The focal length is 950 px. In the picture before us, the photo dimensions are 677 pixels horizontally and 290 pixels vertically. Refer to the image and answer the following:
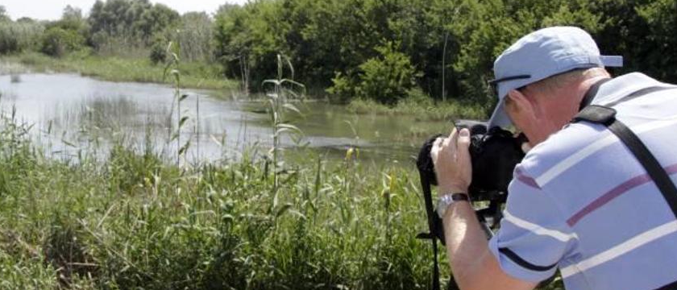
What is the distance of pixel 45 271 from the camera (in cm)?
499

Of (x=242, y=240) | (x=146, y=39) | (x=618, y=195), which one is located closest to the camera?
(x=618, y=195)

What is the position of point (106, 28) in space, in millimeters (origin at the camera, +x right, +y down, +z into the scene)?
(-14069, -7072, 57564)

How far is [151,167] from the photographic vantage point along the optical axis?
7.43 m

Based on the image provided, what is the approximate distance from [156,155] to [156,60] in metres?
32.1

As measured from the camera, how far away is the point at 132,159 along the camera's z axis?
24.7 ft

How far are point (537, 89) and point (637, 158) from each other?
29 cm

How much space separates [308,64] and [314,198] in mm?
26524

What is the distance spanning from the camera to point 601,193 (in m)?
1.55

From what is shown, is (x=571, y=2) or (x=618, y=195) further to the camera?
(x=571, y=2)

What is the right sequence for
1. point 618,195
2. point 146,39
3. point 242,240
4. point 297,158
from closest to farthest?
1. point 618,195
2. point 242,240
3. point 297,158
4. point 146,39

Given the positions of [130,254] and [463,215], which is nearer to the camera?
[463,215]

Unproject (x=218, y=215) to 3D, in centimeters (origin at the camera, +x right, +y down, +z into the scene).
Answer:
(-59, 35, 470)

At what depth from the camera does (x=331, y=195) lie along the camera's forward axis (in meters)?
5.36

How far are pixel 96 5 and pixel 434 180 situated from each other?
61.6 metres

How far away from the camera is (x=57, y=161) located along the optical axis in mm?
7210

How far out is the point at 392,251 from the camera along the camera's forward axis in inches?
185

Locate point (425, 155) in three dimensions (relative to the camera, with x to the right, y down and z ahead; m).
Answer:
(0.19, 0.02, 2.12)

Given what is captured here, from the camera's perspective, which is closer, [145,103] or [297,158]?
[297,158]

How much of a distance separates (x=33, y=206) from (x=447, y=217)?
15.6ft

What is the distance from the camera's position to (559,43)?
1.73 m

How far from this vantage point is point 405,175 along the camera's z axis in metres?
5.97

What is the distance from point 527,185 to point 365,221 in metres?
3.40
